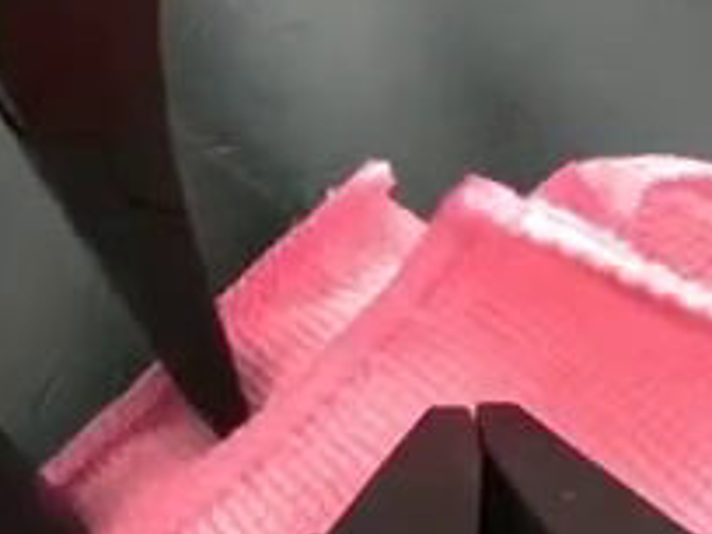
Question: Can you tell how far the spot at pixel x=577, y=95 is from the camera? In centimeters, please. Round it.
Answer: 16 centimeters, roughly.

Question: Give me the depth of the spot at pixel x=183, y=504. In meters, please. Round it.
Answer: The spot at pixel x=183, y=504 sits about 0.15 meters away.

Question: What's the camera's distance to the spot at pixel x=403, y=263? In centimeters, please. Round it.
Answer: About 16 centimeters from the camera.

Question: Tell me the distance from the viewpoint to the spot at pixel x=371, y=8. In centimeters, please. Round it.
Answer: I'd estimate 18 centimeters.

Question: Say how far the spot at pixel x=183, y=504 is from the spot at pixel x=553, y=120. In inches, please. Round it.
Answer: It's about 3 inches.

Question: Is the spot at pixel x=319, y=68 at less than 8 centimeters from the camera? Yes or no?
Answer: No

